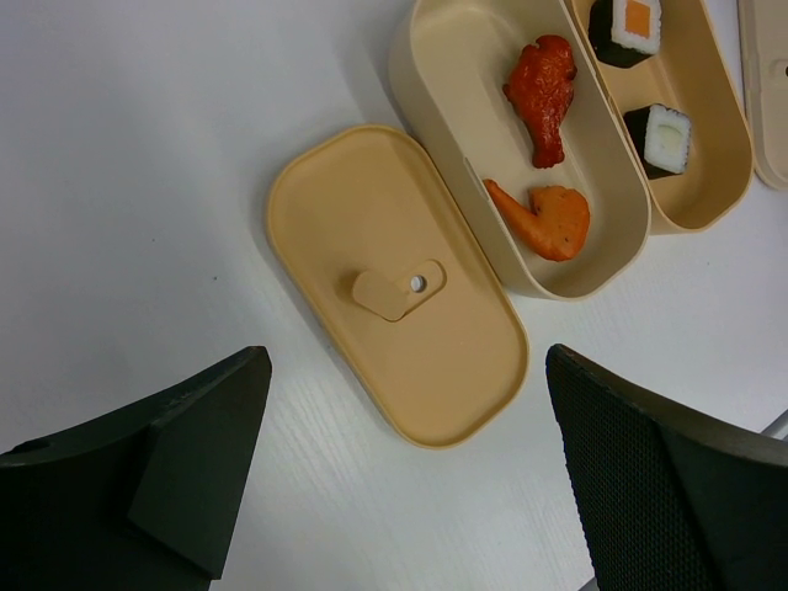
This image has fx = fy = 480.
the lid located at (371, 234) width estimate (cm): 10
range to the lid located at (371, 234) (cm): 27
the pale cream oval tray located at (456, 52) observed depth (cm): 28
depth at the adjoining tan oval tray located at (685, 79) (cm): 33
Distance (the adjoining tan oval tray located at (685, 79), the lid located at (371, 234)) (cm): 26
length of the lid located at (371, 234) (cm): 19
